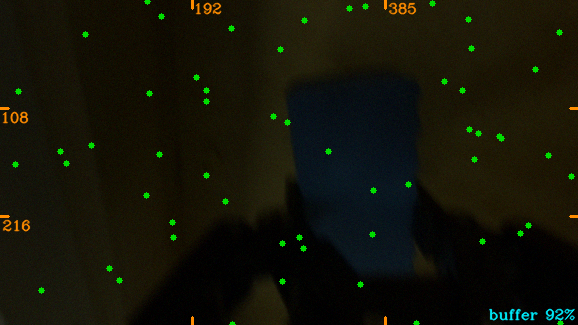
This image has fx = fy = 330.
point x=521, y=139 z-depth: 21.8 centimetres.
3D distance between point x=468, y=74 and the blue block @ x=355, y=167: 10.7 centimetres.
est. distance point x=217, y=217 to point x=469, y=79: 18.4 centimetres.
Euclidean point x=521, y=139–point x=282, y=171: 15.9 centimetres.
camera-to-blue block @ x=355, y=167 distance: 14.6 centimetres.
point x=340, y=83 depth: 14.1 centimetres.
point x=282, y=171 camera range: 21.7 centimetres.
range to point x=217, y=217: 23.1 centimetres.
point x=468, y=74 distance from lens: 19.7 centimetres.
